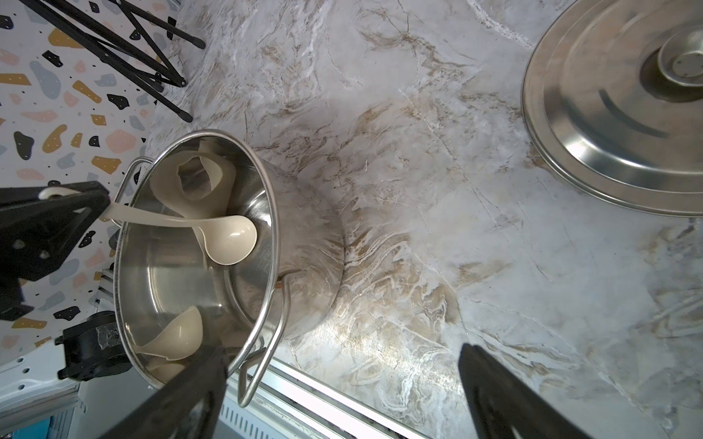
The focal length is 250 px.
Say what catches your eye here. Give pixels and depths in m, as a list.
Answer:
- flat steel lid (616,113): 0.255 m
- cream spoon (233,239): 0.434 m

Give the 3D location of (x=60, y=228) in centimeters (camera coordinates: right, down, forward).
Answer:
(-24.8, 0.8, 21.2)

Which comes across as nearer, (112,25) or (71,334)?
(71,334)

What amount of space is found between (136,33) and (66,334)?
644 millimetres

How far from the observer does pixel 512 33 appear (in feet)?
1.05

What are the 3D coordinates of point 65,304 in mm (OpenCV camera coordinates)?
(-692, 199, 604)

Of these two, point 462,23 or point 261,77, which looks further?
point 261,77

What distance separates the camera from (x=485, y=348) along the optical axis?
285 millimetres

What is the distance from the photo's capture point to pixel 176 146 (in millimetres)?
308

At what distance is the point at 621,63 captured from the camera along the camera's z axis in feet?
0.85

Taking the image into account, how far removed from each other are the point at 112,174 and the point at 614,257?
3.191 feet

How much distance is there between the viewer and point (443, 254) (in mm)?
316

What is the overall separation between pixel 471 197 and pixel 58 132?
84.5 cm

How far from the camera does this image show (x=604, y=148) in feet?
0.84

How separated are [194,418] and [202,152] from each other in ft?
1.05

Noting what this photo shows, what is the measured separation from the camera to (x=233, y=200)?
0.43 m

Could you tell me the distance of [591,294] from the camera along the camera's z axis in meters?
0.25

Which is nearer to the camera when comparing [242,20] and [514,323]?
[514,323]
